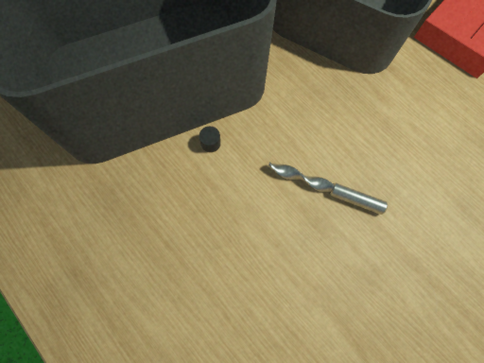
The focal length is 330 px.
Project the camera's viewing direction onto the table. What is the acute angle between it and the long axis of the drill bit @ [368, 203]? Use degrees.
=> 71 deg.
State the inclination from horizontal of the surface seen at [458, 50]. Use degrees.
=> 90 deg.
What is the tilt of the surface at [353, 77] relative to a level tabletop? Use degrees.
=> 0 deg.
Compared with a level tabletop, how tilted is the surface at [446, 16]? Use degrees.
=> 0 deg.
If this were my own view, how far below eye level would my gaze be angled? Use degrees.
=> 72 deg.
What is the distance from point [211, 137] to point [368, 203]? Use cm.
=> 12.2 cm.
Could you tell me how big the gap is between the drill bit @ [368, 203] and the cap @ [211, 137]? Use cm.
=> 4.0 cm.
